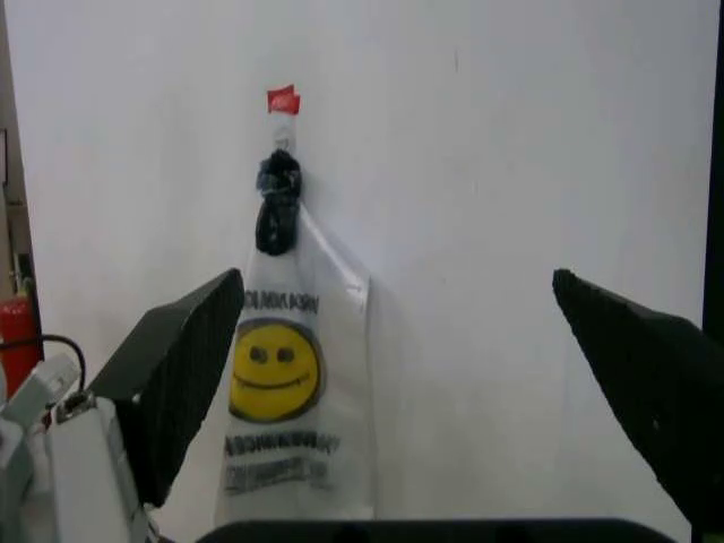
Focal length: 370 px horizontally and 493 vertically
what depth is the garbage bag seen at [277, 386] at 54.5cm.
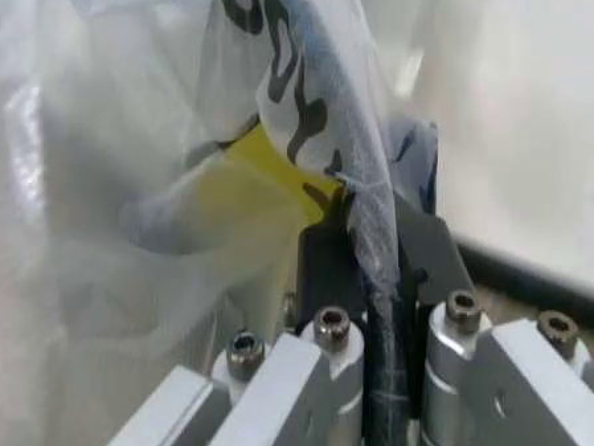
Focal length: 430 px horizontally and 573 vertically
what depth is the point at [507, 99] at 37.2cm.
